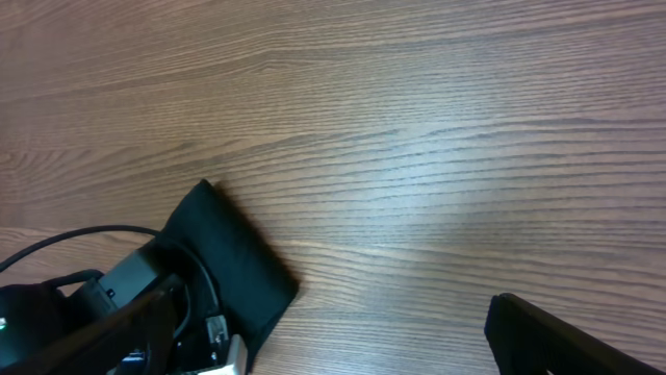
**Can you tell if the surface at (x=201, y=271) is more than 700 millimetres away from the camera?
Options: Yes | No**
No

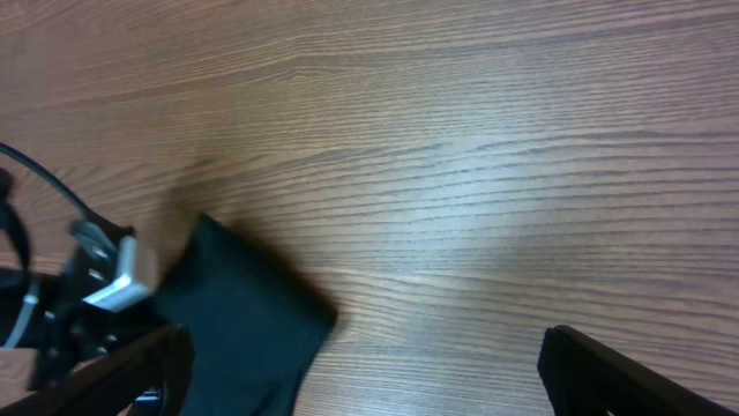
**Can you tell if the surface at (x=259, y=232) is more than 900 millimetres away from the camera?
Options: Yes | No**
No

